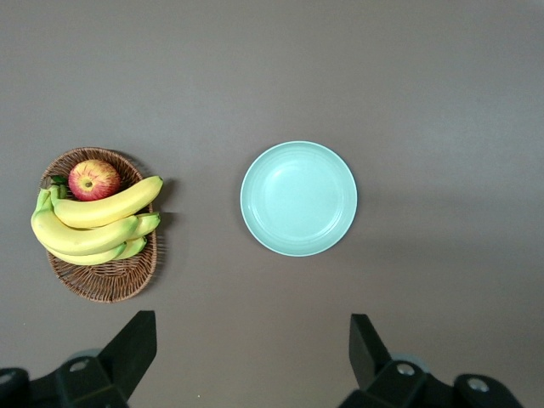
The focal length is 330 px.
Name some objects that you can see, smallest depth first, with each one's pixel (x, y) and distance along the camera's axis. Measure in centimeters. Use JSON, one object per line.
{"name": "yellow banana", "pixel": [48, 229], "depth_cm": 51.5}
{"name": "yellow banana", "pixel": [124, 204], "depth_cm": 51.8}
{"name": "red apple", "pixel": [93, 179], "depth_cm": 52.8}
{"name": "yellow banana", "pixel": [100, 257], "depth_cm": 53.0}
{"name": "yellow banana", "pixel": [148, 223], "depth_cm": 54.4}
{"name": "yellow banana", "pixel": [133, 246], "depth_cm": 55.7}
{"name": "turquoise plate", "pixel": [298, 198], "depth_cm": 58.1}
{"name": "brown wicker basket", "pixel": [117, 280], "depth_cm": 61.1}

